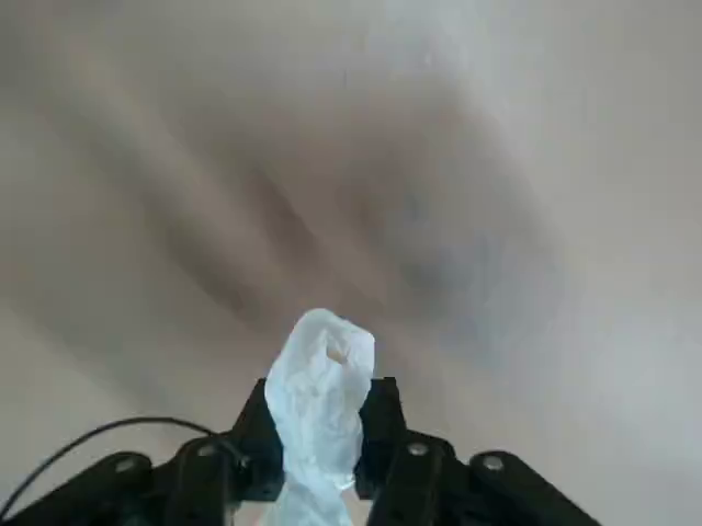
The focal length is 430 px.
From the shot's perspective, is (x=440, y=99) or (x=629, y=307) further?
(x=629, y=307)

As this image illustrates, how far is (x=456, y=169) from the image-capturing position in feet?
0.62

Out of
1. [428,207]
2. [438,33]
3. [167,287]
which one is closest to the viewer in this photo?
[438,33]

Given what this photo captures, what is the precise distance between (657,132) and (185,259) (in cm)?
22.3

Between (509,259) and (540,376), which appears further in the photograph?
(540,376)

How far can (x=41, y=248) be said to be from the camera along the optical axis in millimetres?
219

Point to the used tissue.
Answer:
[321,407]

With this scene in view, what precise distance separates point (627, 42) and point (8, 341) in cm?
34.5

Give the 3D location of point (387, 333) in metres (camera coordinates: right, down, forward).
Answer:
(0.018, 0.035, 0.224)

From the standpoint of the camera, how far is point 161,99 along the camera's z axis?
18.6 cm

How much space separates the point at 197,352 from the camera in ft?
0.78

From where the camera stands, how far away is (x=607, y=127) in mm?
178

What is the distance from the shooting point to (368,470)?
0.12 m

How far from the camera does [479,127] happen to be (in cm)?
18.1

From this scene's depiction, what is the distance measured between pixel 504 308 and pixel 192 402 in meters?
0.19

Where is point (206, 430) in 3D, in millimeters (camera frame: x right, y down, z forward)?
(-90, 100, 258)

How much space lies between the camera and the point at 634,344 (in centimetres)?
21.7

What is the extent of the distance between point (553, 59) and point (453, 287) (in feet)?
0.35
